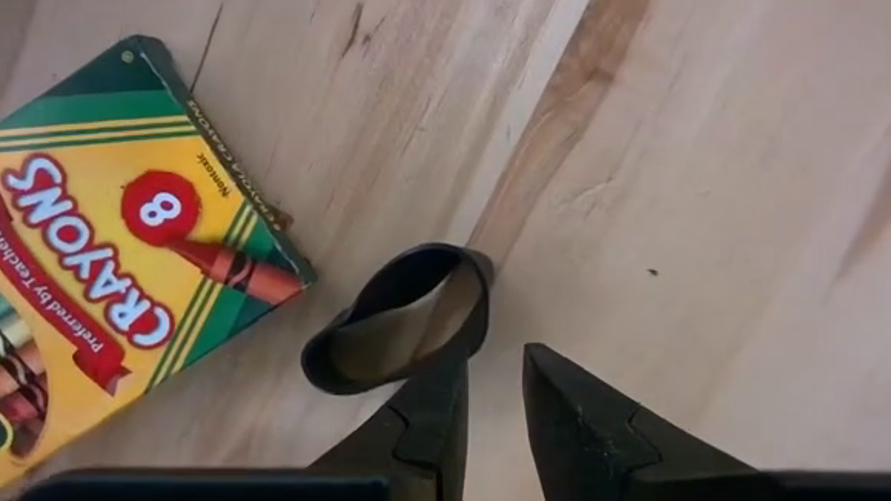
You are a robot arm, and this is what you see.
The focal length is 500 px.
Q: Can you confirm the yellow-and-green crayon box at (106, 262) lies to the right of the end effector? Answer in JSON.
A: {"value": false}
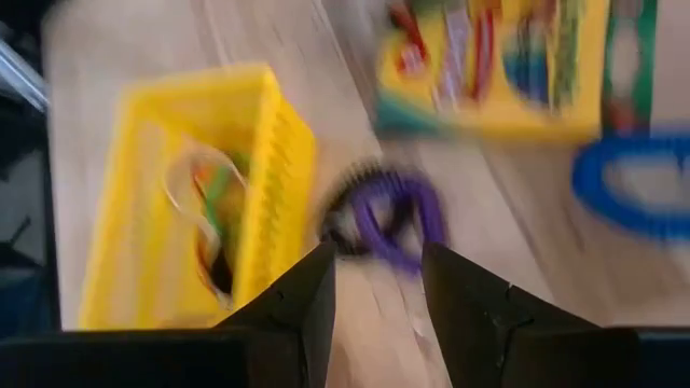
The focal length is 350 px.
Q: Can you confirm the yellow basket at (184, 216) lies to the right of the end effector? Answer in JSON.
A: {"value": false}
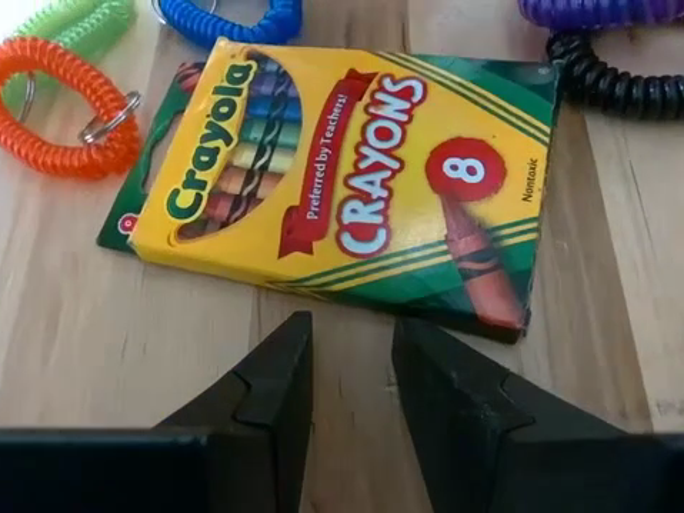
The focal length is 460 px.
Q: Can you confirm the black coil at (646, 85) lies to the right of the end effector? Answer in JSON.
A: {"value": true}
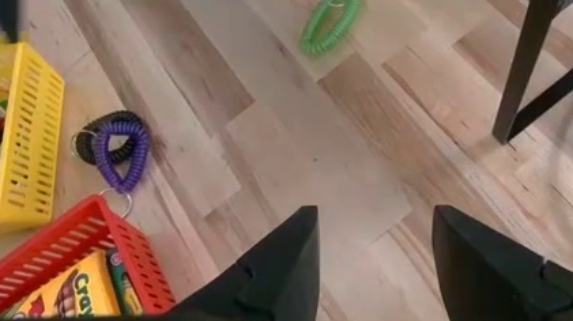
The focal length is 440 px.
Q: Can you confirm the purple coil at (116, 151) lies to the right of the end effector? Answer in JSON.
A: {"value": false}
